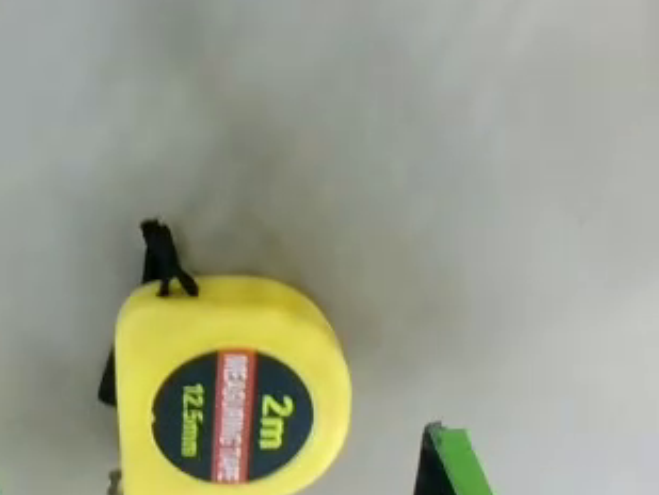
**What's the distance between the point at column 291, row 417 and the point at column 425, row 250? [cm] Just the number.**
5.4

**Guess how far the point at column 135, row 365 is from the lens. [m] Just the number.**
0.174

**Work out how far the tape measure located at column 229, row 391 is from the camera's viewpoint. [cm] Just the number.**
17.9

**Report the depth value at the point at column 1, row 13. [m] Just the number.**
0.164

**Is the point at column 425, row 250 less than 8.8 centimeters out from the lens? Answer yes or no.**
no

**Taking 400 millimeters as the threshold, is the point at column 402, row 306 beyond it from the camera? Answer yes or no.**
no

